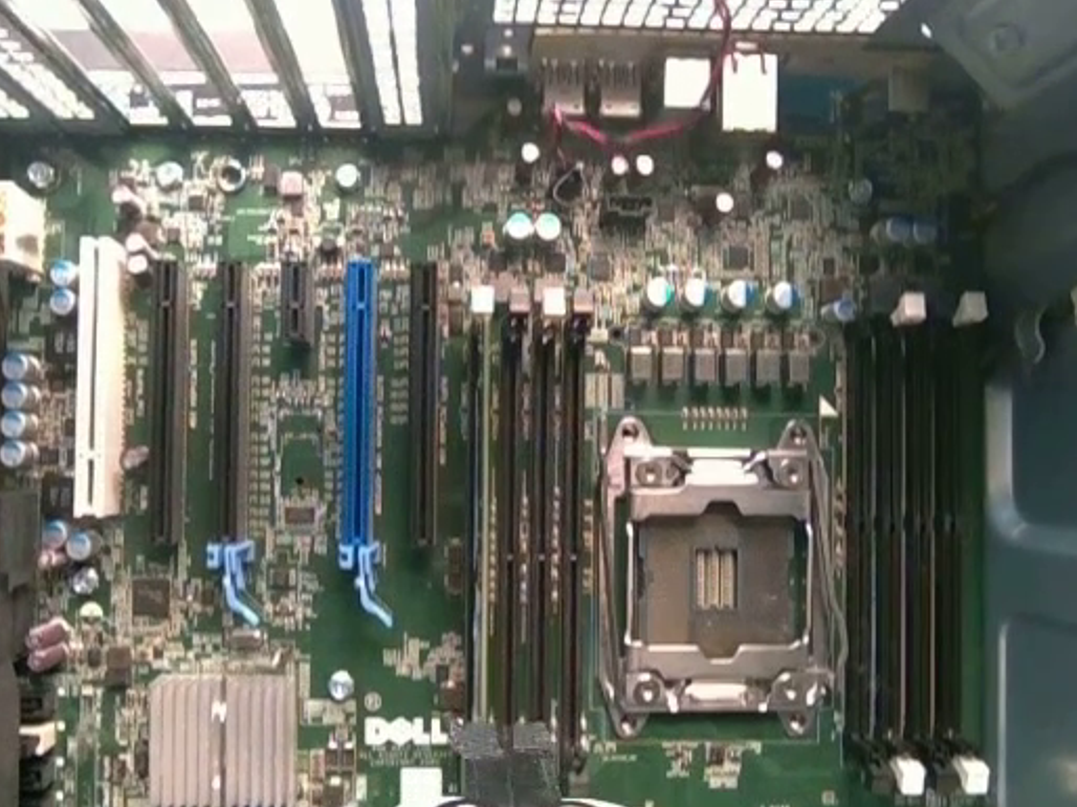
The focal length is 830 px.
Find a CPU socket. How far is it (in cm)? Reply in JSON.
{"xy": [719, 631], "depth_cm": 26.9}
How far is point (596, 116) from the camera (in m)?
0.264
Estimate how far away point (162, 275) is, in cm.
26.1
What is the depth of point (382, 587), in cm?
27.0
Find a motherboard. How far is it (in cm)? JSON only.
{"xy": [503, 428], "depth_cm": 27.1}
